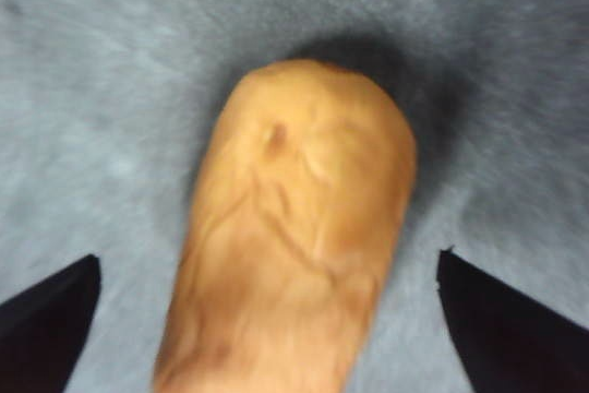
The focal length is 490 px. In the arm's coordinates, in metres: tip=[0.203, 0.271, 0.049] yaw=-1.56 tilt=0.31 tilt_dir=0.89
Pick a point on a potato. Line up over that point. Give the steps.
Potato: at (291, 251)
Where the gripper would land: (271, 269)
Offset right in the picture: about 0.009 m
Offset up in the picture: about 0.014 m
Picture right, in the arm's axes = (cos(yaw), sin(yaw)) = (cos(-1.56), sin(-1.56)) = (0.011, -1.000)
Picture up, in the arm's axes = (-sin(yaw), cos(yaw)) = (1.000, 0.011)
Move = offset right * picture right + offset up * picture up = 0.009 * (0.011, -1.000) + 0.014 * (1.000, 0.011) = (0.014, -0.009) m
Goal = tip + move = (0.203, 0.271) + (0.014, -0.009) = (0.217, 0.262) m
Distance to move = sqrt(0.014^2 + (-0.009)^2) = 0.017 m
Already lined up (within 0.02 m)? 0.017 < 0.02, so yes
